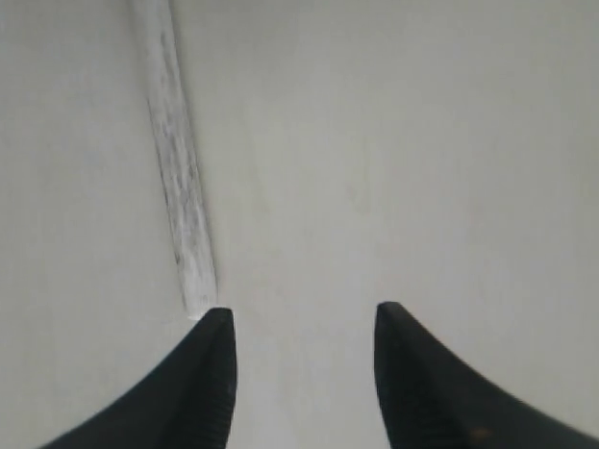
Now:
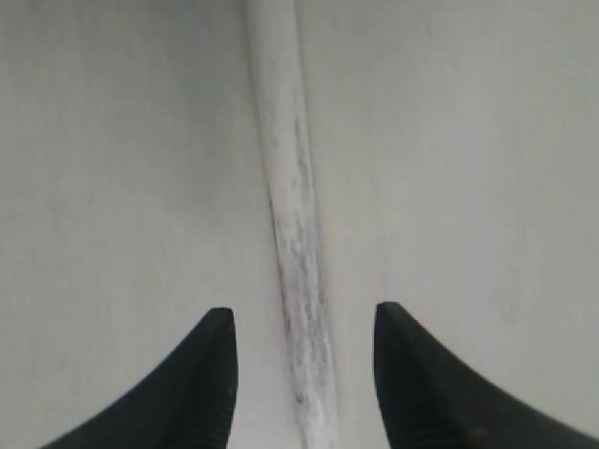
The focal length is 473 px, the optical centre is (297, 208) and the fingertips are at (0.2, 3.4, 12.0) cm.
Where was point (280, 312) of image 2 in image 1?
[160, 183]
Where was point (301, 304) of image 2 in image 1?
[173, 176]
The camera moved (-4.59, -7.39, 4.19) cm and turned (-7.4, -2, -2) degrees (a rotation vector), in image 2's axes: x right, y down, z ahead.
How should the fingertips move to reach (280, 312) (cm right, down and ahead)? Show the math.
Same point in image 1: (160, 183)
Lens distortion: small
Corrected for the turn = (160, 183) rotated by (7.4, 2, 2) degrees = (178, 117)
Disparity in y = 117 − 312 = -195 px
Pixels from centre = 117 − 208 = -91 px
Depth = (focal length × move down − pixels from centre × move ahead) ÷ disparity = (473 × (-7.39) − (-91) × 4.19) ÷ (-195) = (-3495.47 − (-381.29)) ÷ (-195) = -3114.18 ÷ (-195) = 16.0 cm
Right of the camera = (x − centre x) × depth ÷ focal length = (280 − 297) × 16.0 ÷ 473 = -0.6 cm
Down from the camera = (y − centre y) × depth ÷ focal length = (312 − 208) × 16.0 ÷ 473 = 3.5 cm
Offset = (right, down, depth) − fingertips = (-0.6, 3.5, 16.0) − (0.2, 3.4, 12.0) = (-0.8, 0.1, 4.0) cm
If I closed now, would that point be between the fingertips? no
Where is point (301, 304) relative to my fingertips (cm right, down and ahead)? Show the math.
Same point in image 1: (173, 176)
Lens distortion: small
Corrected for the turn = (173, 176) rotated by (7.4, 2, 2) degrees = (191, 110)
Disparity in y = 110 − 304 = -194 px
Pixels from centre = 110 − 208 = -98 px
Depth = (focal length × move down − pixels from centre × move ahead) ÷ disparity = (473 × (-7.39) − (-98) × 4.19) ÷ (-194) = (-3495.47 − (-410.62)) ÷ (-194) = -3084.85 ÷ (-194) = 15.9 cm
Right of the camera = (x − centre x) × depth ÷ focal length = (301 − 297) × 15.9 ÷ 473 = 0.1 cm
Down from the camera = (y − centre y) × depth ÷ focal length = (304 − 208) × 15.9 ÷ 473 = 3.2 cm
Offset = (right, down, depth) − fingertips = (0.1, 3.2, 15.9) − (0.2, 3.4, 12.0) = (-0.1, -0.2, 3.9) cm
If I closed now, would that point be between the fingertips? no
